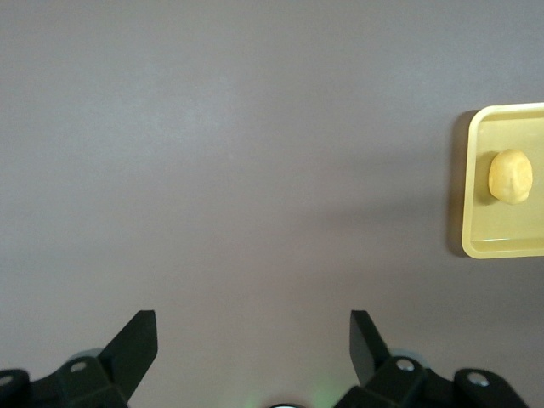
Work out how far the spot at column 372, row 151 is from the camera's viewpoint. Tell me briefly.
The depth of the spot at column 372, row 151 is 56.9 cm.
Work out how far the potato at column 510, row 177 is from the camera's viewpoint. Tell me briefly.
The depth of the potato at column 510, row 177 is 53.5 cm.
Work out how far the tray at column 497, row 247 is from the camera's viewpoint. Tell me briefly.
The depth of the tray at column 497, row 247 is 59.0 cm.
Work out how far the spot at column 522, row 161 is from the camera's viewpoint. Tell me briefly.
The depth of the spot at column 522, row 161 is 53.6 cm.
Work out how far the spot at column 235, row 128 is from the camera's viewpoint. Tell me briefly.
The depth of the spot at column 235, row 128 is 56.9 cm.
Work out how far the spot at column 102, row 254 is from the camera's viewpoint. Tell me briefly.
The depth of the spot at column 102, row 254 is 62.6 cm.
